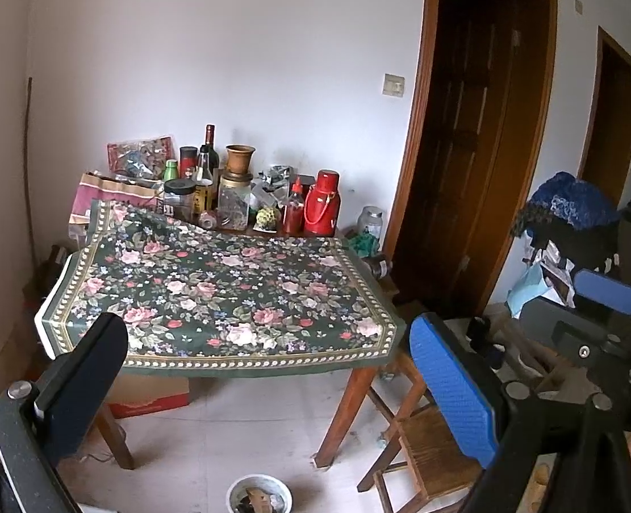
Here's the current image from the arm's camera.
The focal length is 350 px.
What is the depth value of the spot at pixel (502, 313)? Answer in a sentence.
Seen from the camera, the spot at pixel (502, 313) lies at a depth of 1987 mm.
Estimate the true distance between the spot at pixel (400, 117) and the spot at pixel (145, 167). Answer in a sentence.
A string stretched from the spot at pixel (400, 117) to the spot at pixel (145, 167) would measure 1007 mm.
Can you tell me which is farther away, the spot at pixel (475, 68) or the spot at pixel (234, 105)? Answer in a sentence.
Out of the spot at pixel (475, 68) and the spot at pixel (234, 105), the one further from the camera is the spot at pixel (475, 68).
